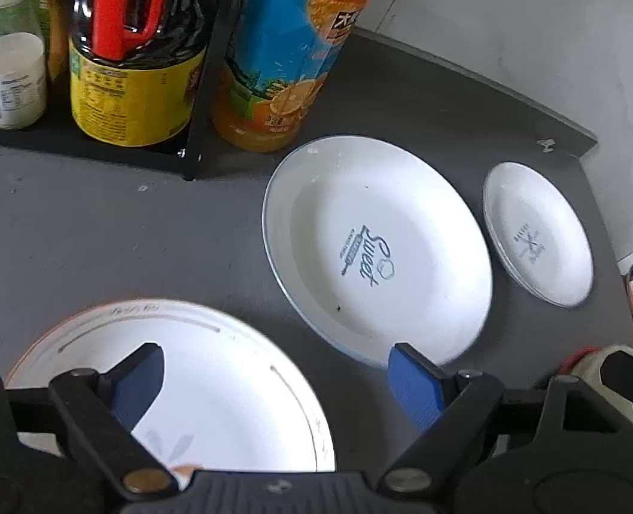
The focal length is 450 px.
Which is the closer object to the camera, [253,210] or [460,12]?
[253,210]

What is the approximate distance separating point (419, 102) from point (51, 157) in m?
0.412

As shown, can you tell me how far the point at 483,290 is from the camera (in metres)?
0.365

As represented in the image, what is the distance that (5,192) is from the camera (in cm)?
27.8

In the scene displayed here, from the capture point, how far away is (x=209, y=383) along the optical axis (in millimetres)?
270

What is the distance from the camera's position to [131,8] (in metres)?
0.215

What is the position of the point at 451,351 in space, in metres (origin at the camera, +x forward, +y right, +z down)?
(0.327, 0.104, 0.073)

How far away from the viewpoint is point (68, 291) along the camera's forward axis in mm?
270

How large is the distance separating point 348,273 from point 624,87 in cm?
54.0

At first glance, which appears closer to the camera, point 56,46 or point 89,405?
point 89,405

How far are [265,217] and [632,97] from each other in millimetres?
616

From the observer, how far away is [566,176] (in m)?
0.591

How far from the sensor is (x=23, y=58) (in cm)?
25.3

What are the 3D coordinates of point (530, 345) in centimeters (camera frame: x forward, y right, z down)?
(41.1, 22.0, 9.0)

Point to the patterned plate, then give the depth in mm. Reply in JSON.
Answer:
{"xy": [222, 383], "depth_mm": 271}

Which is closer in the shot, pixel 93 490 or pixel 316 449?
pixel 93 490

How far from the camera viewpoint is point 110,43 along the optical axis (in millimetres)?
227

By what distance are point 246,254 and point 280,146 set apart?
10.7 cm
